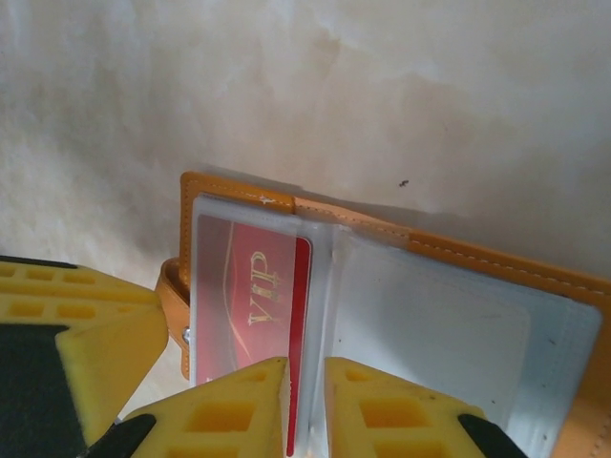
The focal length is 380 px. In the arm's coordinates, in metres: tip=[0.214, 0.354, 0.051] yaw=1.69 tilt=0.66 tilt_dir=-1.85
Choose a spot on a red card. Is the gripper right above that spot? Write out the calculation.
Red card: at (251, 274)
Going straight down, the gripper lands at: (362, 330)
Gap right in the picture ≈ -0.044 m
Gap up in the picture ≈ 0.010 m
Picture right, in the arm's axes = (cos(yaw), sin(yaw)) = (cos(1.69), sin(1.69)) = (-0.119, 0.993)
Picture up, in the arm's axes = (-sin(yaw), cos(yaw)) = (-0.993, -0.119)
Move = gap right × picture right + gap up × picture up = -0.044 × (-0.119, 0.993) + 0.010 × (-0.993, -0.119) = (-0.005, -0.045) m
New position = tip + move = (0.214, 0.354) + (-0.005, -0.045) = (0.209, 0.309) m
Length of the move = √((-0.005)² + (-0.045)²) = 0.045 m
Lined up (within 0.02 m)? 0.045 ≥ 0.02, so no
